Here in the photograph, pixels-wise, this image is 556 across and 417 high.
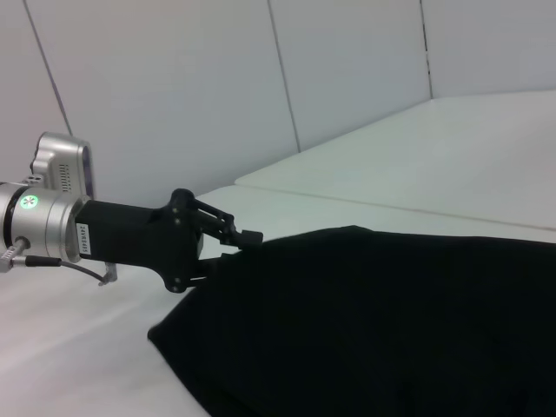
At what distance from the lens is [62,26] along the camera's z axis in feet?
2.576

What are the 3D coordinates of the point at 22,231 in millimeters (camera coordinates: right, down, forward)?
(-205, 17, 417)

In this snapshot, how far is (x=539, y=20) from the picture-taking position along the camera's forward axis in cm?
100.1

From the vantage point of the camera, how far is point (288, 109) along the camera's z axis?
1029 mm

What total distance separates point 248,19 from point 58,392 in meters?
0.730

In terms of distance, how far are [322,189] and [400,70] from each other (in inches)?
21.13

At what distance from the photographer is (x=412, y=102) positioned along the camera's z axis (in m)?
1.210

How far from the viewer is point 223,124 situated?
956 millimetres

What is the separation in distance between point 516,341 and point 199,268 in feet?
0.853

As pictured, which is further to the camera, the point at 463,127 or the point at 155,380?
the point at 463,127

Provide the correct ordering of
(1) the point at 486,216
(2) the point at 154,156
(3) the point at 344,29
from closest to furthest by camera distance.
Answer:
(1) the point at 486,216, (2) the point at 154,156, (3) the point at 344,29

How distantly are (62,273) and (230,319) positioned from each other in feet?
1.055

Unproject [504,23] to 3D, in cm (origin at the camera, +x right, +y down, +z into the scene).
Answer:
(43.7, -37.0, 105.2)

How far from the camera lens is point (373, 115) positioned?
1152mm

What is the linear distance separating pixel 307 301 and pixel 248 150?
58.4 cm

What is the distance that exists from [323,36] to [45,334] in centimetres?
76.9

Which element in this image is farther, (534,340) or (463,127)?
(463,127)

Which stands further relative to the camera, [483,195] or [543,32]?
[543,32]

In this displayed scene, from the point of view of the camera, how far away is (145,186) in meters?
0.894

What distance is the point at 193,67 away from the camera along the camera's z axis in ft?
2.971

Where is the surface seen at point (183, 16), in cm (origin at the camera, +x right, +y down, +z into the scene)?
(-16.5, -32.2, 88.0)

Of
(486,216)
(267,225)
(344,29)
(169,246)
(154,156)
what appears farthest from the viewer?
(344,29)

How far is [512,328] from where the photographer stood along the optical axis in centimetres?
35.4
